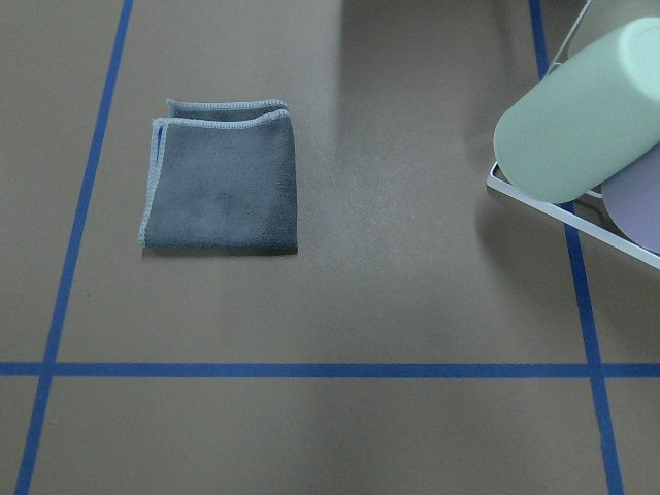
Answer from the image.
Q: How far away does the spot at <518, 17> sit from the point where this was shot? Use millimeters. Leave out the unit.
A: 447
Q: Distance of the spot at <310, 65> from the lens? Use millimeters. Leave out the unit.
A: 439
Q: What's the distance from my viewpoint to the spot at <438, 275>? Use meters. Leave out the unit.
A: 0.366
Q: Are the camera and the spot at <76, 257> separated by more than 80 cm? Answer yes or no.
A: No
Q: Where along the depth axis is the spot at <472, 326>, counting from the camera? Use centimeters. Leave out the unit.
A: 35.2
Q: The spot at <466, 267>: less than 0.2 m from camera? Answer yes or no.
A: No
